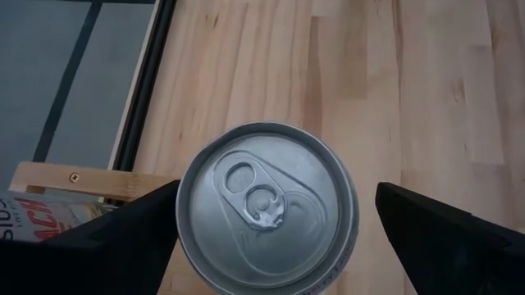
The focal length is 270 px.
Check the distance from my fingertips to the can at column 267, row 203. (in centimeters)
3.1
